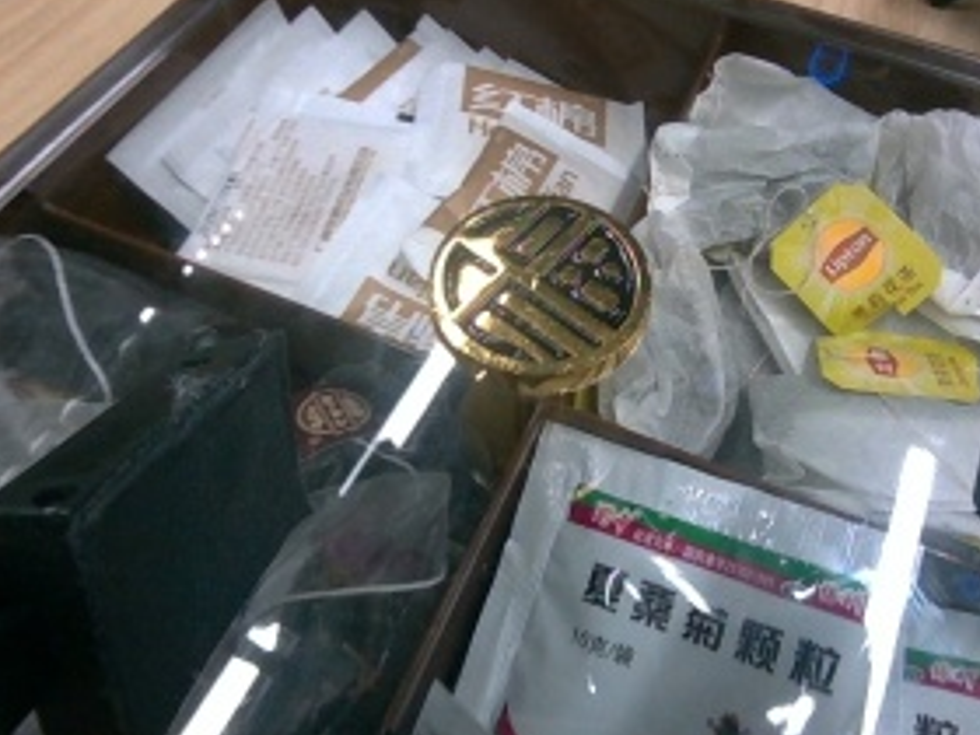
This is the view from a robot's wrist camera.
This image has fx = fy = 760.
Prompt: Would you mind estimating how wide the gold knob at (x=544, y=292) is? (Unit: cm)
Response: 3.3 cm

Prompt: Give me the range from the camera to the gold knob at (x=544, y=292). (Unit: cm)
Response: Roughly 11.1 cm.

